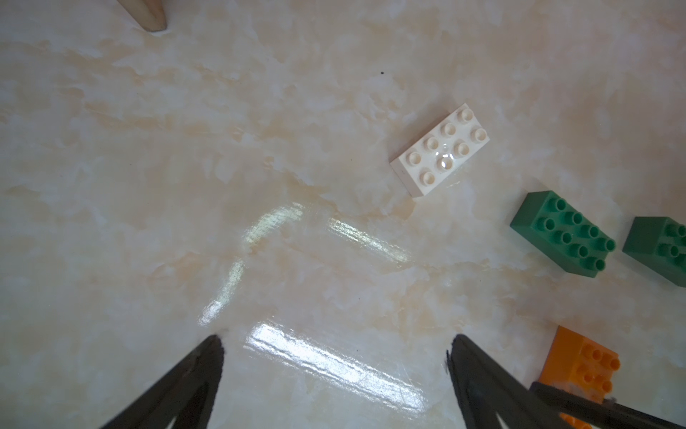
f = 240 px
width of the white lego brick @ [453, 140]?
3.1cm
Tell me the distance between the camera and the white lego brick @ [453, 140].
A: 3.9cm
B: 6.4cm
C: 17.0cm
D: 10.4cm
C
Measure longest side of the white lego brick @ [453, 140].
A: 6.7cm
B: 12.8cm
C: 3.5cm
A
